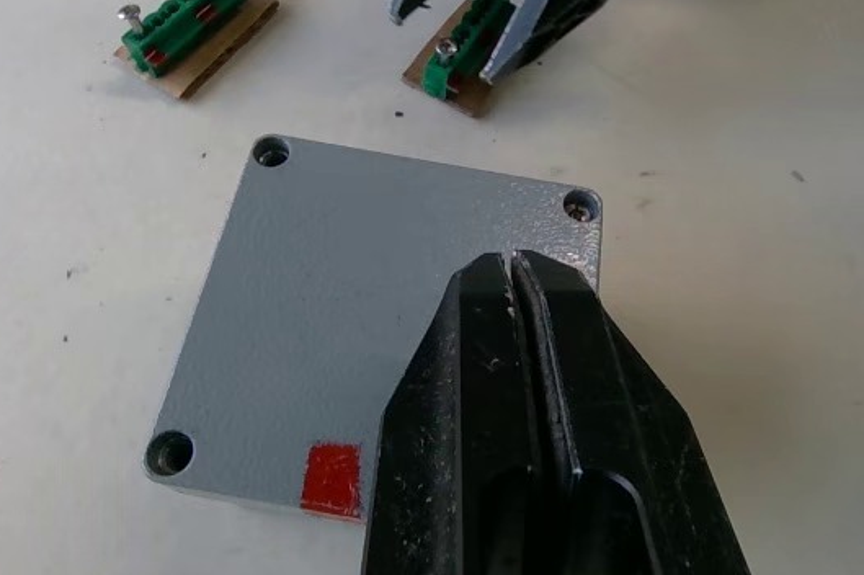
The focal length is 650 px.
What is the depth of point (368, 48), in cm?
22.4
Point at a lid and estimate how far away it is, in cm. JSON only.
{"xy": [365, 322], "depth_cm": 11.4}
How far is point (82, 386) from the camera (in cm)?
16.5
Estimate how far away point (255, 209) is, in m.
0.12
